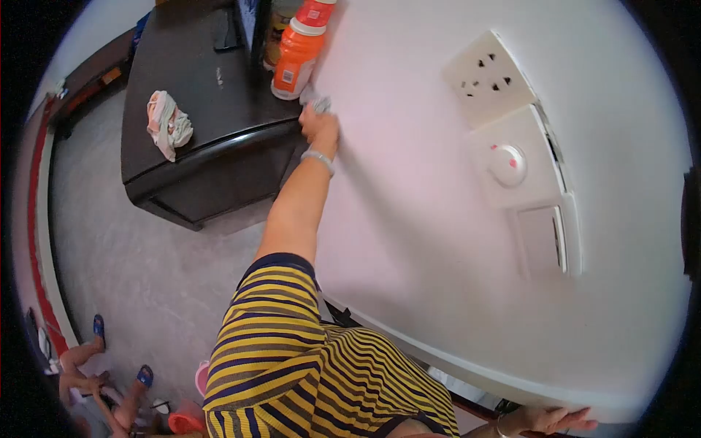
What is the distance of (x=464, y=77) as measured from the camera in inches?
7.07

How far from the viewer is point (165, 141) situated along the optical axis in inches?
12.27

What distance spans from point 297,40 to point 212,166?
1.321 feet

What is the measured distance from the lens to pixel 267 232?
280 mm

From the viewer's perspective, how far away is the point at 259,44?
396 millimetres

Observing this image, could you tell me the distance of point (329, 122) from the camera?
0.43m

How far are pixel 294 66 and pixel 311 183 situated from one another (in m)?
0.28

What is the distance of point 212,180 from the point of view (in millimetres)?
575

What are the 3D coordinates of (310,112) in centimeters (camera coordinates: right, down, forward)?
(-10.2, -23.5, 43.8)

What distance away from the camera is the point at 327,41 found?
34.9 centimetres

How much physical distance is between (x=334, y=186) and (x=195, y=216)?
55.7cm

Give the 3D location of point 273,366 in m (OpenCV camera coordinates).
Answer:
(-0.060, 0.104, 0.130)

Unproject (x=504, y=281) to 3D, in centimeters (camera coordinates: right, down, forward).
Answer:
(18.6, 7.6, 23.4)

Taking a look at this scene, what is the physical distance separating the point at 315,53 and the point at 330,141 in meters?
0.21

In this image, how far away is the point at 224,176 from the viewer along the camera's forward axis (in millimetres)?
591

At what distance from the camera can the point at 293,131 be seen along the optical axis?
0.53 meters

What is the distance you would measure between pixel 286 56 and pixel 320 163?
249 mm
